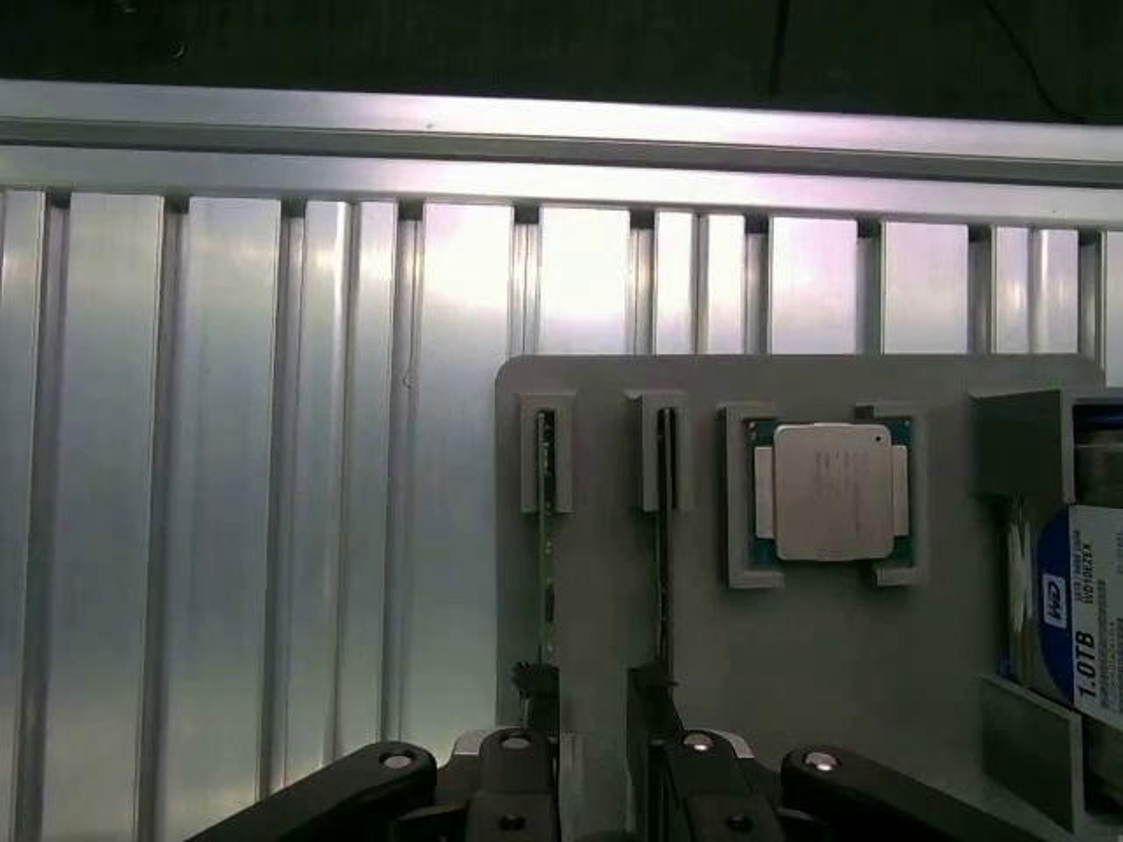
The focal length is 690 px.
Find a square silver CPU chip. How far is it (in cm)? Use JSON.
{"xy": [829, 495], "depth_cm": 21.5}
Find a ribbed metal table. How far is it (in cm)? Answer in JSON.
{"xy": [228, 492], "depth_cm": 23.0}
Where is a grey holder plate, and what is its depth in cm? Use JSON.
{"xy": [790, 700], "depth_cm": 22.6}
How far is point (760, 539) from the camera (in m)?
0.217
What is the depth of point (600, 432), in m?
0.227
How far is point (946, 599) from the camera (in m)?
0.229
